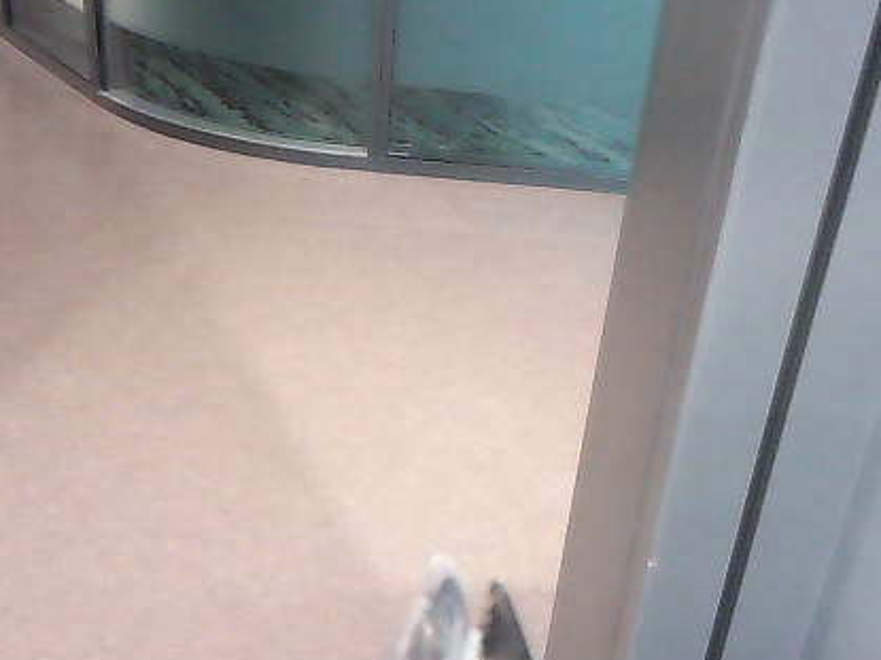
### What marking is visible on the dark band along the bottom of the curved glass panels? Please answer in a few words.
Pale diagonal streaks

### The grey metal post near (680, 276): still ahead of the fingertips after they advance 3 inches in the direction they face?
yes

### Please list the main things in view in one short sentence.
The view shows a pale floor, curved glass panels with grey frames, a large grey upright frame and the tips of a gripper.

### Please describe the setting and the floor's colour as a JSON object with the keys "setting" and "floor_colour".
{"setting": "indoors", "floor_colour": "pinkish beige"}

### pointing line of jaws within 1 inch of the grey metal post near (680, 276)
no

